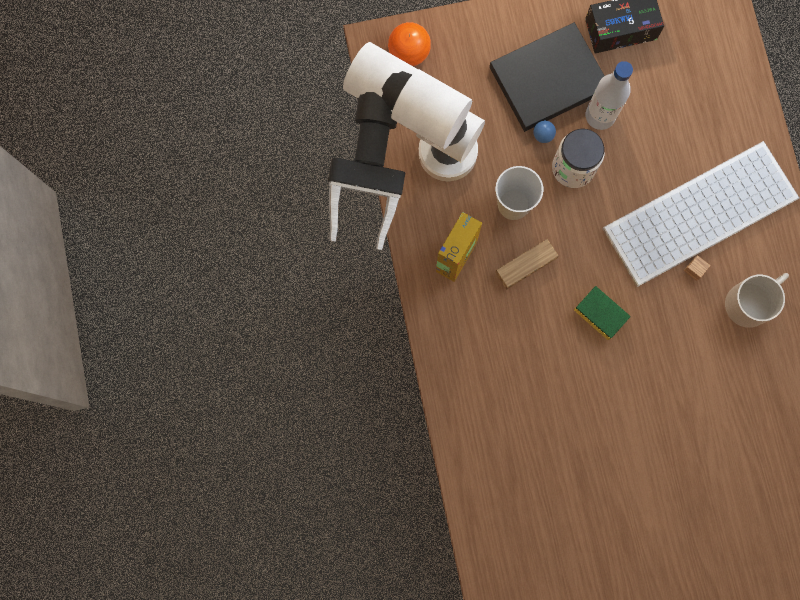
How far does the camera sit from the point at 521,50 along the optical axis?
6.808ft

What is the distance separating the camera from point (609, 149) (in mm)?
2068

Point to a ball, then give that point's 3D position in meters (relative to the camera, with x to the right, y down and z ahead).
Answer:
(544, 131), at (0.276, -0.321, 2.032)

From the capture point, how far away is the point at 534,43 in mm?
2077

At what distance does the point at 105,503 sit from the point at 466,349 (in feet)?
4.470

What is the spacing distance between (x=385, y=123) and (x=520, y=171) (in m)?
0.383

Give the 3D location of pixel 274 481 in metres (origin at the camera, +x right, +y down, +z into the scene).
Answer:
(-0.341, 0.494, 2.898)

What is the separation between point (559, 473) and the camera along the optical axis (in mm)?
1961

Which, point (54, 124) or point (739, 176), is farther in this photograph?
point (54, 124)

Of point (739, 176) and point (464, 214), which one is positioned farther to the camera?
point (739, 176)

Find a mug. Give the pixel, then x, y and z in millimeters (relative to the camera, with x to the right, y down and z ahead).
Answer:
(756, 300), at (672, 1, 2010)

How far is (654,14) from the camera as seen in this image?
2.046m

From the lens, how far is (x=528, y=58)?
2072 mm

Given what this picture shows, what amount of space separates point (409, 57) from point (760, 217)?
2.412ft

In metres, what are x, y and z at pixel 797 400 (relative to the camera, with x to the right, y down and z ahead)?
(0.739, 0.187, 1.981)

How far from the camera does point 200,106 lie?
3.086 m

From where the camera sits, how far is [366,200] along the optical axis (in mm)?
3033

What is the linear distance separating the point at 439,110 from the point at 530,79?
1.735ft

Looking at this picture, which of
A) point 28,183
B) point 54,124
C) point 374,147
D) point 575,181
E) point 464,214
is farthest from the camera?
point 54,124
